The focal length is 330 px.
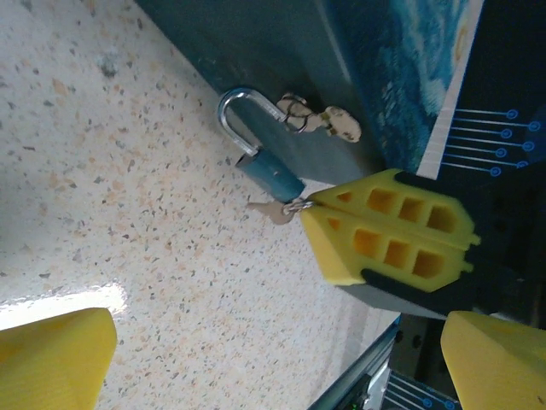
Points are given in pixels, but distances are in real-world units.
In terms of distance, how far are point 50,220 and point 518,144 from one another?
0.748 metres

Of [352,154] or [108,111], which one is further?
[352,154]

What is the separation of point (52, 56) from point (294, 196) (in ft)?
0.314

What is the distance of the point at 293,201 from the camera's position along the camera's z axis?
141 millimetres

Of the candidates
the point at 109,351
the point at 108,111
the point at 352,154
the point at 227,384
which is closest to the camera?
the point at 109,351

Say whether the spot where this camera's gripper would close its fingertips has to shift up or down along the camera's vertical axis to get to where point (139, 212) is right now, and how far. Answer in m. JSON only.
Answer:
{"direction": "up", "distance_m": 0.031}

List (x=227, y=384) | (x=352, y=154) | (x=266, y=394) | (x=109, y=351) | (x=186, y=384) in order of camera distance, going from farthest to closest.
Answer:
(x=266, y=394), (x=227, y=384), (x=186, y=384), (x=352, y=154), (x=109, y=351)

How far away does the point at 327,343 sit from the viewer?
14.33 inches

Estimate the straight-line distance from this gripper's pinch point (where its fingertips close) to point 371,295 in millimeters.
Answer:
57

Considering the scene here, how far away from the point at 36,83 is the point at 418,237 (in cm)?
14.0

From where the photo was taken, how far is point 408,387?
72.0cm

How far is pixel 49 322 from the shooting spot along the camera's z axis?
8.1cm

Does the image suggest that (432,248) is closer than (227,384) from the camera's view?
Yes

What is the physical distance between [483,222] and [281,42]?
0.101m

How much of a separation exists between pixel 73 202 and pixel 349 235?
4.04 inches

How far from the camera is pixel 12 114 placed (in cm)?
9.7

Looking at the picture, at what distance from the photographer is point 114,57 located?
116 mm

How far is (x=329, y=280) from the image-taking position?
0.483 feet

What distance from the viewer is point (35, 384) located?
6.5 centimetres

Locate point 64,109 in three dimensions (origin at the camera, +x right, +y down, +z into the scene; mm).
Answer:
(-68, -31, 107)

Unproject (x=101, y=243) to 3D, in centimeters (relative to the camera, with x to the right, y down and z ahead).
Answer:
(-6.7, 1.5, 12.8)

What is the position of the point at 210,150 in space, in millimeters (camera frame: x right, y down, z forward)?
(-30, -26, 162)

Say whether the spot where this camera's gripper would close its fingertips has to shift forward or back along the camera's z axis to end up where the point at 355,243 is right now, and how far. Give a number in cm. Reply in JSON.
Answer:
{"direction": "forward", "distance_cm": 4.1}

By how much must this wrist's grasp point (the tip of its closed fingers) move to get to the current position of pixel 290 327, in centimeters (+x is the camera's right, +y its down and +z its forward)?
(1.4, 6.9, 18.6)

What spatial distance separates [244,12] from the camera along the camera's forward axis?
0.095 meters

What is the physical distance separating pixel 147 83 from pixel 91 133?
2.9 cm
